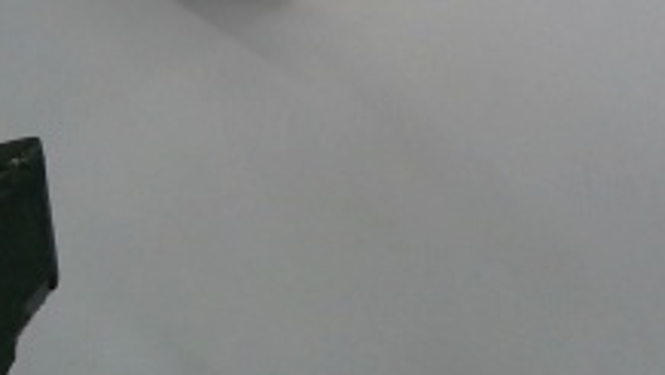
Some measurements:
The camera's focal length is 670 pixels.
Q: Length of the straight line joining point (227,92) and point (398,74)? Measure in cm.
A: About 7.2 centimetres.
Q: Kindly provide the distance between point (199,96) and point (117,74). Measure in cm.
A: About 3.6 centimetres.
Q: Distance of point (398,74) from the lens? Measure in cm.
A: About 27.7 centimetres.
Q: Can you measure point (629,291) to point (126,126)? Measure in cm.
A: About 18.9 centimetres.
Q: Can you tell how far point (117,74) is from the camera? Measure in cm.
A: About 26.3 centimetres.
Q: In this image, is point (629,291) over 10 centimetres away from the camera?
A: Yes.
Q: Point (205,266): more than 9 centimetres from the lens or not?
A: Yes.
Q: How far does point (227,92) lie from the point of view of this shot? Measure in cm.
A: About 26.3 centimetres.
